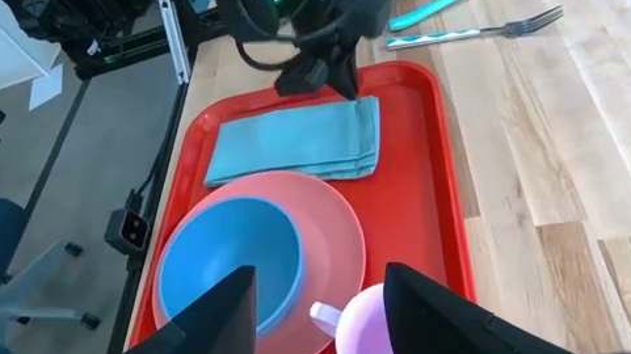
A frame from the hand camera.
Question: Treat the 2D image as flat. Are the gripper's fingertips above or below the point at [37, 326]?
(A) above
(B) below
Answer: (A)

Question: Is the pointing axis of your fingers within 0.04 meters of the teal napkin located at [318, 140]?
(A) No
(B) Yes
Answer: (A)

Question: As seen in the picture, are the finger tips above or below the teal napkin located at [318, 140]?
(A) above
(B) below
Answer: (B)

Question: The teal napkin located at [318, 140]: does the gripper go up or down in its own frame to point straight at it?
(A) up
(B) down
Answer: (B)

